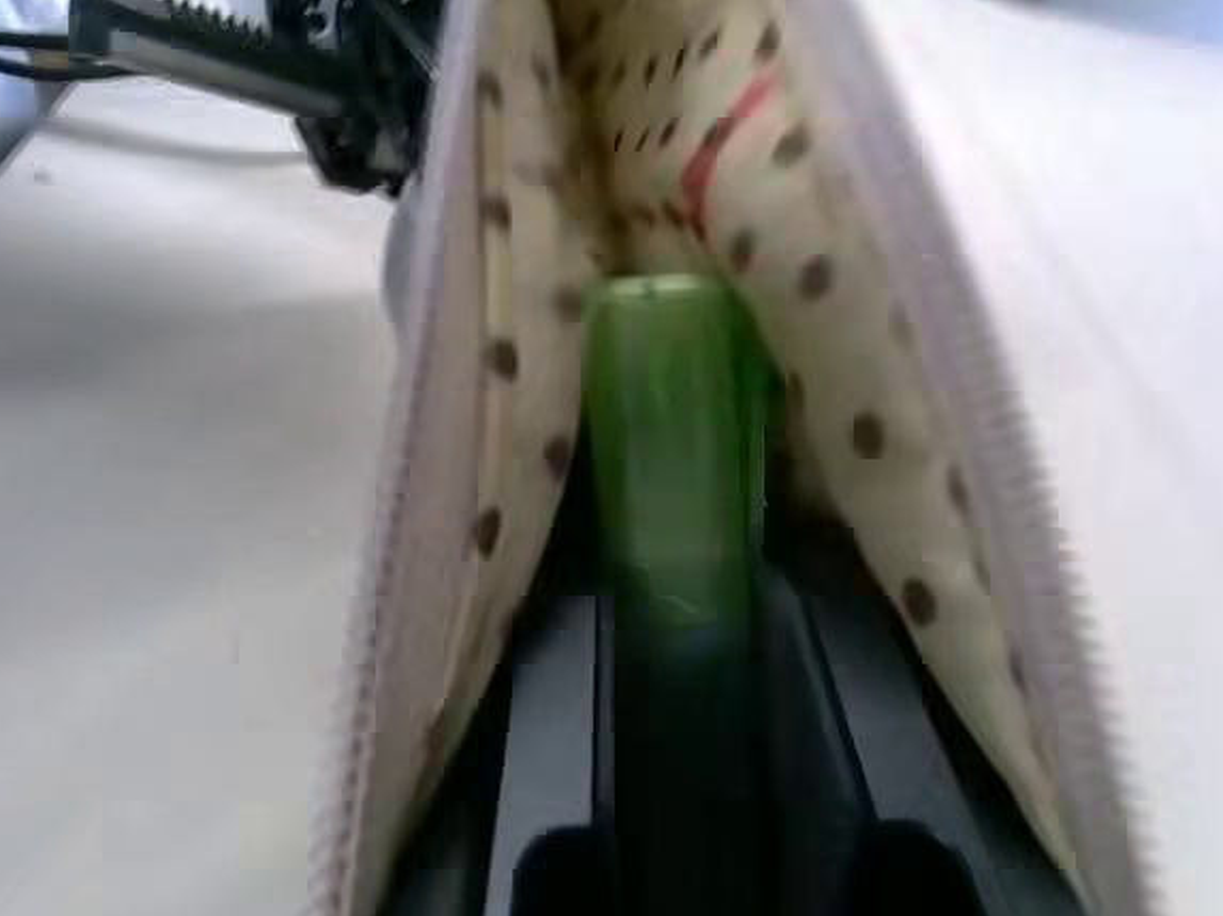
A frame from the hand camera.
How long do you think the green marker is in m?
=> 0.031
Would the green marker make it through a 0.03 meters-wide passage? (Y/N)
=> Y
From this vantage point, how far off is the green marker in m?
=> 0.075
